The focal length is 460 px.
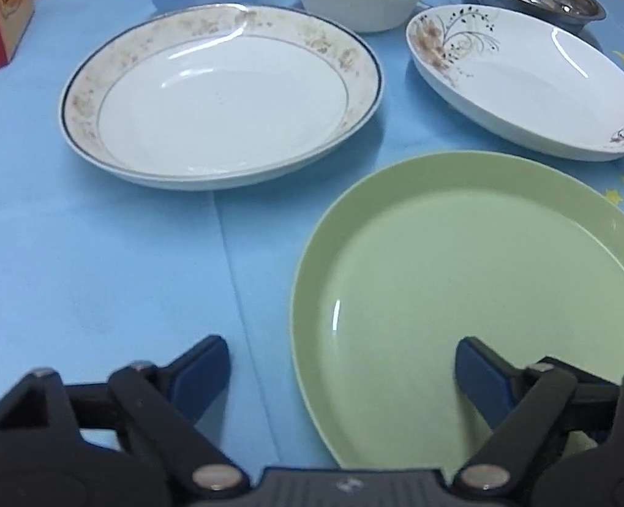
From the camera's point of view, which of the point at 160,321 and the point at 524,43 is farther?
the point at 524,43

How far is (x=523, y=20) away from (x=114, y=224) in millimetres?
329

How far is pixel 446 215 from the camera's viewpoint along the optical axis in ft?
0.658

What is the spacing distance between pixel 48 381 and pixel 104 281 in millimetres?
96

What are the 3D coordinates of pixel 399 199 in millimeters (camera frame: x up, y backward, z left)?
(24, -198, -39)

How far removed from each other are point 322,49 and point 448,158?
0.119m

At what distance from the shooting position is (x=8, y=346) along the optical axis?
15.3 cm

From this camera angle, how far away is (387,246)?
19.0 cm

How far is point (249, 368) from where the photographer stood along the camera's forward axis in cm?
15.8

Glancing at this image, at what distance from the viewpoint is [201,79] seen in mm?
259

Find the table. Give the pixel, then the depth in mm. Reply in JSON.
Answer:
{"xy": [34, 224], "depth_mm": 191}

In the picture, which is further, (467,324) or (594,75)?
(594,75)

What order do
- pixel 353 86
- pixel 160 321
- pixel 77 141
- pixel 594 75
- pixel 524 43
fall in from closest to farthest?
pixel 160 321 → pixel 77 141 → pixel 353 86 → pixel 594 75 → pixel 524 43

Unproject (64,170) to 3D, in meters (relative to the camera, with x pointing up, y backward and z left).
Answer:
(0.042, -0.214, 0.132)

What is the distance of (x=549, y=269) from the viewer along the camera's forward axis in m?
0.186

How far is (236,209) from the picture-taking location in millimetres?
202

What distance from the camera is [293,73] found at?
0.263m

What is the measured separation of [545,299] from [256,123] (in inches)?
6.66
